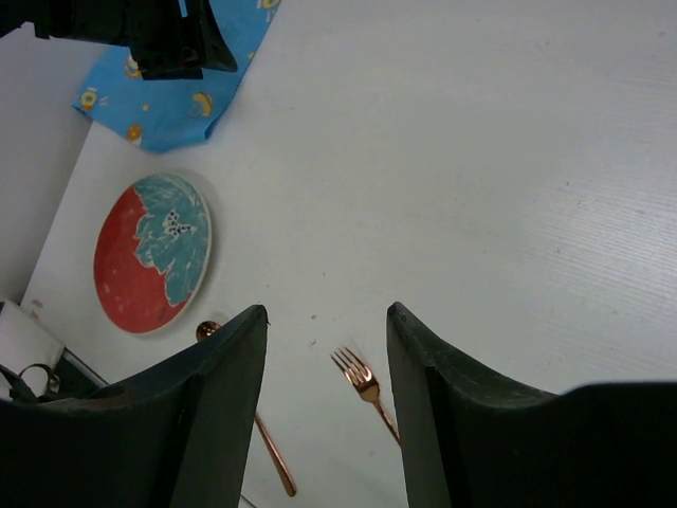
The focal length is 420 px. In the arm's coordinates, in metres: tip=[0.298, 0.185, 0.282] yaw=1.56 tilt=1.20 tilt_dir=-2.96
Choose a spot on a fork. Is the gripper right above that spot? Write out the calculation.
Fork: pixel (355, 370)
Going straight down, the gripper lands at: (464, 348)
Offset right in the picture ≈ -0.105 m
Offset up in the picture ≈ -0.018 m
Picture right, in the arm's axes = (cos(yaw), sin(yaw)) = (cos(1.56), sin(1.56)) = (0.011, 1.000)
Picture up, in the arm's axes = (-sin(yaw), cos(yaw)) = (-1.000, 0.011)
Move = offset right · picture right + offset up · picture up = -0.105 · (0.011, 1.000) + (-0.018) · (-1.000, 0.011) = (0.017, -0.105) m
Target = tip + move = (0.298, 0.185) + (0.017, -0.105) = (0.315, 0.080) m
Distance to move = √(0.017² + (-0.105)²) = 0.106 m
Lined up (within 0.02 m)? 0.106 ≥ 0.02, so no
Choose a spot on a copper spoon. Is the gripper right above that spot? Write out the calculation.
Copper spoon: pixel (276, 455)
Going straight down, the gripper lands at: (464, 348)
Offset right in the picture ≈ -0.199 m
Offset up in the picture ≈ -0.101 m
Picture right, in the arm's axes = (cos(yaw), sin(yaw)) = (cos(1.56), sin(1.56)) = (0.011, 1.000)
Picture up, in the arm's axes = (-sin(yaw), cos(yaw)) = (-1.000, 0.011)
Move = offset right · picture right + offset up · picture up = -0.199 · (0.011, 1.000) + (-0.101) · (-1.000, 0.011) = (0.099, -0.200) m
Target = tip + move = (0.298, 0.185) + (0.099, -0.200) = (0.397, -0.015) m
Distance to move = √(0.099² + (-0.200)²) = 0.223 m
Lined up (within 0.02 m)? 0.223 ≥ 0.02, so no
